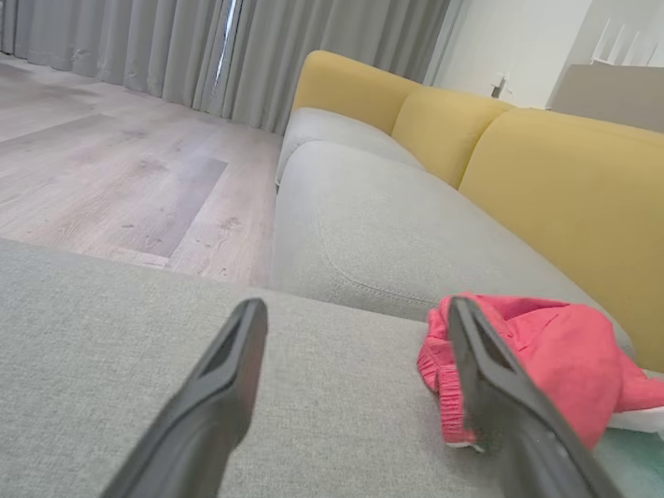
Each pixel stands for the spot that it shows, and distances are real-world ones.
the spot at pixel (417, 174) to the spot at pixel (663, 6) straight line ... 1.196 metres
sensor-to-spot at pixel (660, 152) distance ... 0.859 metres
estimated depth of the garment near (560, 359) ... 0.295 metres
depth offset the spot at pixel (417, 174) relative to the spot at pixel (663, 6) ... -0.226 metres
